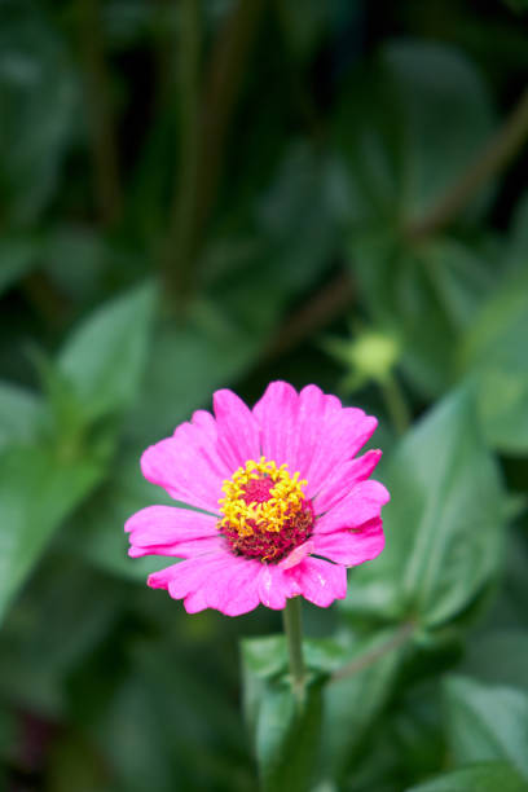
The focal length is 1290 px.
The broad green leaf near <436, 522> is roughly 3.3 cm across.
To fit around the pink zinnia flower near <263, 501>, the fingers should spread 5.7 cm.
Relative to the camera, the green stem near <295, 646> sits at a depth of 27.3 cm.
